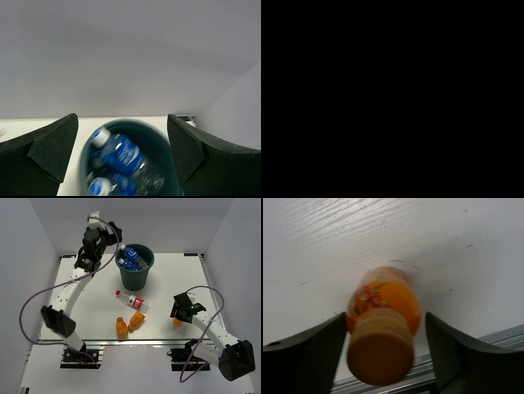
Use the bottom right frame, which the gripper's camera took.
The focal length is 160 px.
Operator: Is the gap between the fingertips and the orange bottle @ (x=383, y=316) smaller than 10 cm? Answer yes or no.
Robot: Yes
